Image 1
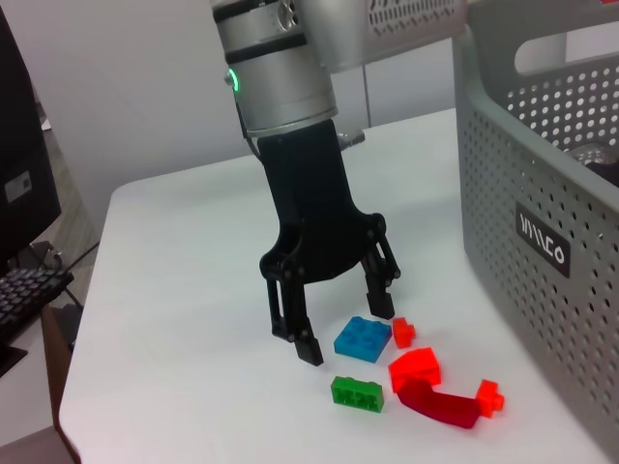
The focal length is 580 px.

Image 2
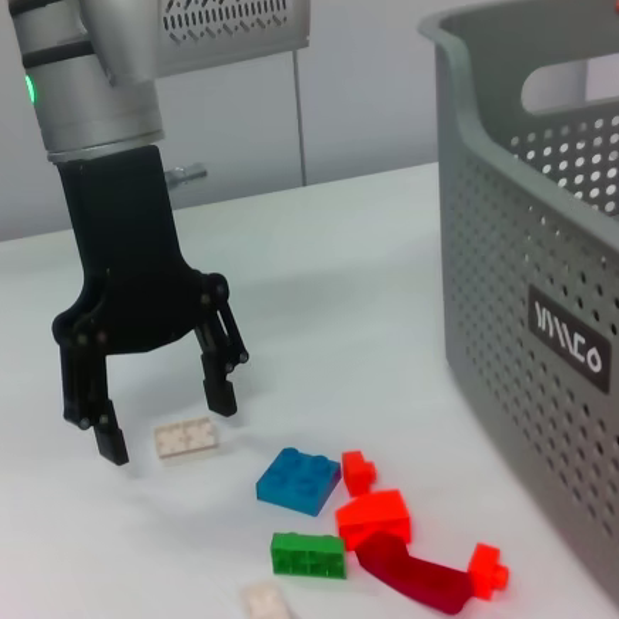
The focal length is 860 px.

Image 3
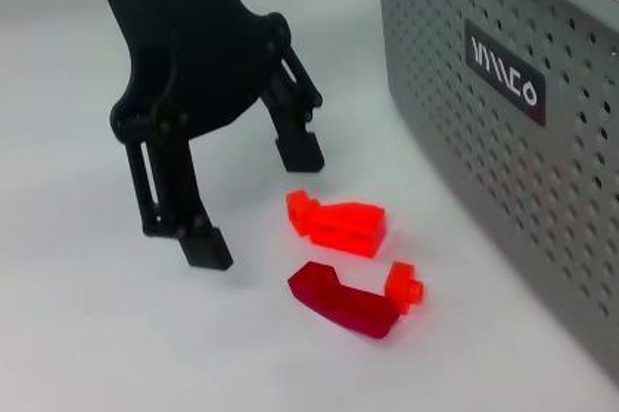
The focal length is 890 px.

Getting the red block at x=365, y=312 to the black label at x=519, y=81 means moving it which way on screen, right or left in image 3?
Right
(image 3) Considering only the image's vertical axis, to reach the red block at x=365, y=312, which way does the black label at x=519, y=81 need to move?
Down
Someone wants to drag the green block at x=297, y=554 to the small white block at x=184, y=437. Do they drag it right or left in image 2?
Left
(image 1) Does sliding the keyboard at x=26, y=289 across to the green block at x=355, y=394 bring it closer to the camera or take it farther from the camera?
Closer
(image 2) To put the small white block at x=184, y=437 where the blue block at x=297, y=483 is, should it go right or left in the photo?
Right
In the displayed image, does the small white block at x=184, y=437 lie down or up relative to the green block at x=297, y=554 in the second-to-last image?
Up
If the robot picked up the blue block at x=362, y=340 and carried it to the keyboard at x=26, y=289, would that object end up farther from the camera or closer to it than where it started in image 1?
Farther
